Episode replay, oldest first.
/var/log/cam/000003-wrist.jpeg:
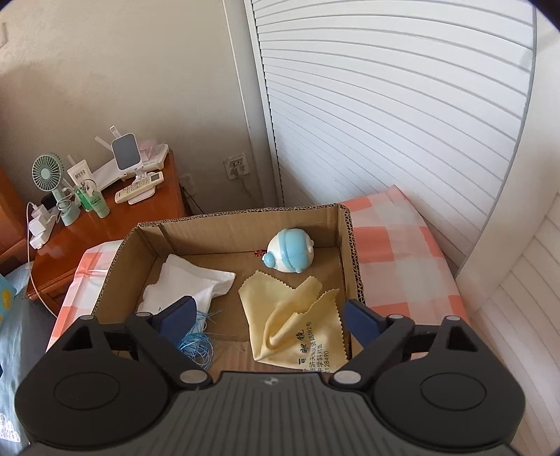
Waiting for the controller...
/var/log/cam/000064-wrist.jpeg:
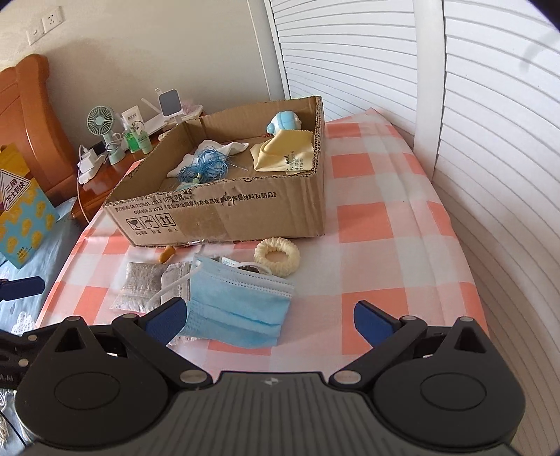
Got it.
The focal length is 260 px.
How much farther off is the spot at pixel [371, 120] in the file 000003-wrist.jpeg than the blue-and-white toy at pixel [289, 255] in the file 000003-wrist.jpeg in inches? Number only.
4

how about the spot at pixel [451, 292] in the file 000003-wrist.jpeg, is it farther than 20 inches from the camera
No.

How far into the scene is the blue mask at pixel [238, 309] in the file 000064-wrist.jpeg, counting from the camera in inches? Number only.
7

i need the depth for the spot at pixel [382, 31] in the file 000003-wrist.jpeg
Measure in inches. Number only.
9

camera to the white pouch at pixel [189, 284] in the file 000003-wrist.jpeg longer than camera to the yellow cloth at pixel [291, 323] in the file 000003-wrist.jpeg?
Yes.

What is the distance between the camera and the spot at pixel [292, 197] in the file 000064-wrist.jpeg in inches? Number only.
9

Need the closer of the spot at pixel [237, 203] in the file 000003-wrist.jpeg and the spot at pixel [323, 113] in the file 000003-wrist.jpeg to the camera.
spot at pixel [323, 113] in the file 000003-wrist.jpeg

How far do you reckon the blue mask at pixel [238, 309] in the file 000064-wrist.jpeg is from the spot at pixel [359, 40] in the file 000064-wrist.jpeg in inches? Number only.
21

